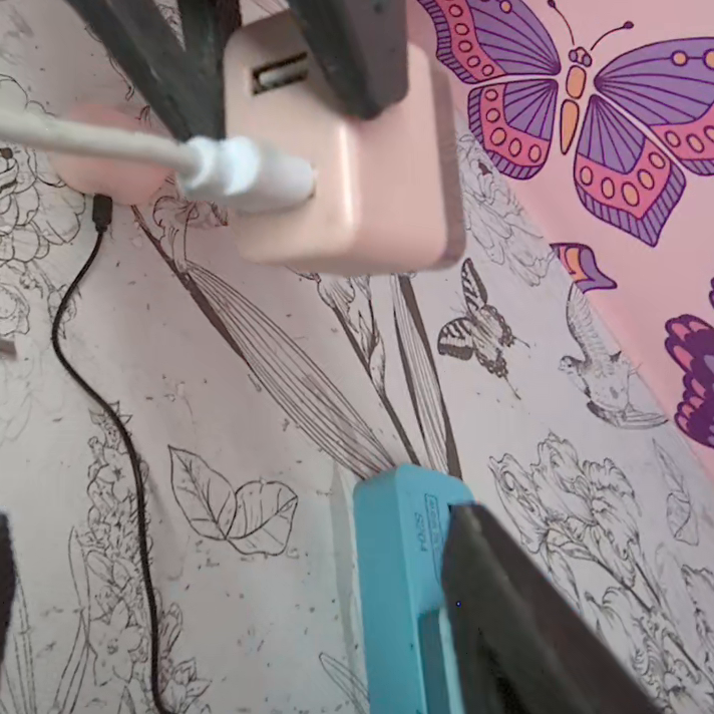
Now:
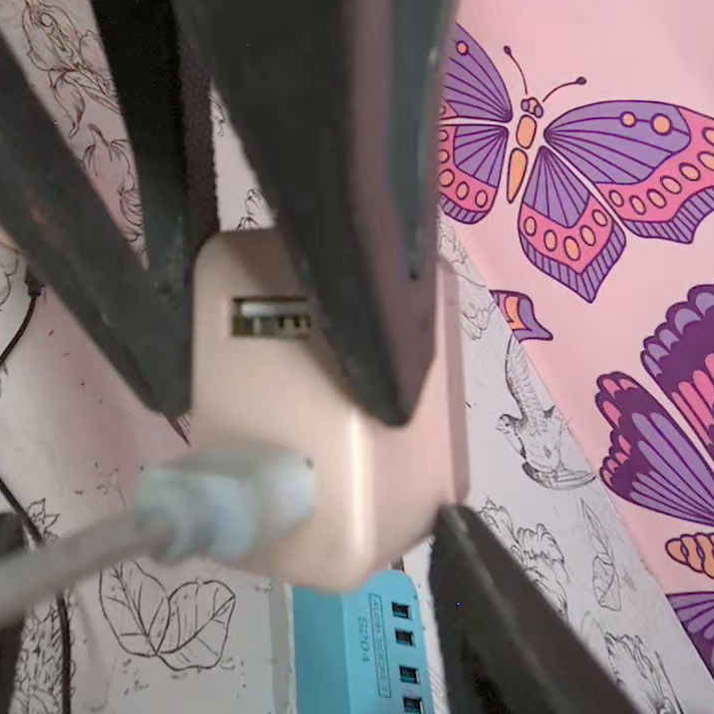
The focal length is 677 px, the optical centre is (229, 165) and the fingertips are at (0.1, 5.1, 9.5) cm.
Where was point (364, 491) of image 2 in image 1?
[352, 179]
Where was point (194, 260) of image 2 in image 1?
[222, 50]
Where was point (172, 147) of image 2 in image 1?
out of view
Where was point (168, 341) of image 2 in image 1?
[206, 105]
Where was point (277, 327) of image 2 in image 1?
[285, 83]
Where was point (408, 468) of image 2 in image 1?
[393, 185]
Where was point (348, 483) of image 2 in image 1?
[339, 173]
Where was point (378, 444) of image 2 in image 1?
[362, 148]
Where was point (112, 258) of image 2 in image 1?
[156, 28]
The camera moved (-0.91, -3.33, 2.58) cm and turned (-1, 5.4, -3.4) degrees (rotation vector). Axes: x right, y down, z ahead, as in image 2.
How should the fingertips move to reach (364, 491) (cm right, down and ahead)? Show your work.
Match in image 1: (352, 179)
Lens distortion: small
With the camera's turn undone = (352, 179) rotated by (1, -5.4, 3.4) degrees = (286, 172)
Shift in y = 172 - 491 = -319 px
Pixels from centre = 172 - 165 = 7 px
Depth = (focal length * move down - pixels from centre * move ahead) / shift = (677 * (-3.33) - 7 * 2.58) / (-319) = (-2254.41 - 18.06) / (-319) = -2272.47 / (-319) = 7.1 cm
Right of the camera ~ 1.4 cm
Down from the camera ~ 3.2 cm
Offset = (right, down, depth) - fingertips = (1.4, 3.2, 7.1) - (0.1, 5.1, 9.5) = (1.3, -1.9, -2.4) cm
Would closing now pinch that exact spot? no
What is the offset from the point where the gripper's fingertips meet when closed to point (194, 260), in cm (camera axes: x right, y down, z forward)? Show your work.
Match in image 1: (222, 50)
Lens distortion: small, but non-square pixels can throw off triangulation
Depth ~ 9.7 cm
Right of the camera = (x - centre x) * depth / focal length = (194 - 229) * 9.7 / 677 = -0.5 cm
Down from the camera = (y - centre y) * depth / focal length = (260 - 165) * 9.7 / 677 = 1.4 cm
Offset = (right, down, depth) - fingertips = (-0.5, 1.4, 9.7) - (0.1, 5.1, 9.5) = (-0.6, -3.7, 0.2) cm
Would closing now pinch that exact spot? no
